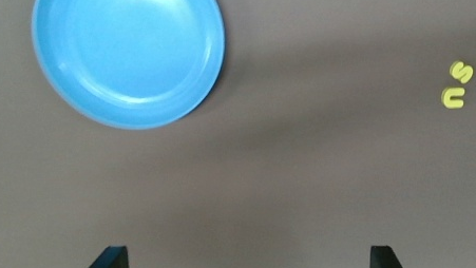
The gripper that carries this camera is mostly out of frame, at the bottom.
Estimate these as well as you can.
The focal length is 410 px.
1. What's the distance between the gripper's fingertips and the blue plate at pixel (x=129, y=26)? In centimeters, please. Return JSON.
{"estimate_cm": 34.3}
